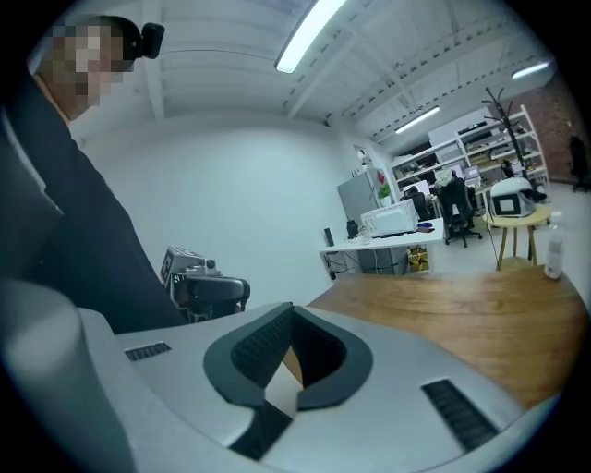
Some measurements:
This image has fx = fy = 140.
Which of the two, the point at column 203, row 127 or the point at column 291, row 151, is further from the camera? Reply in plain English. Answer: The point at column 291, row 151 is more distant.
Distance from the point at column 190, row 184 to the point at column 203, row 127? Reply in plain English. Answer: My estimate is 2.4 feet.
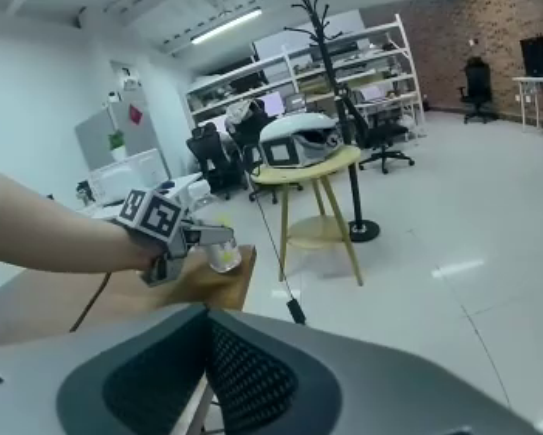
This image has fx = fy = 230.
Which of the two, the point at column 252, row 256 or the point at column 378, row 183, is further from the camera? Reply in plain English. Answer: The point at column 378, row 183 is more distant.
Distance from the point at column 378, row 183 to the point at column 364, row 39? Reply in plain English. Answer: My estimate is 9.6 feet.
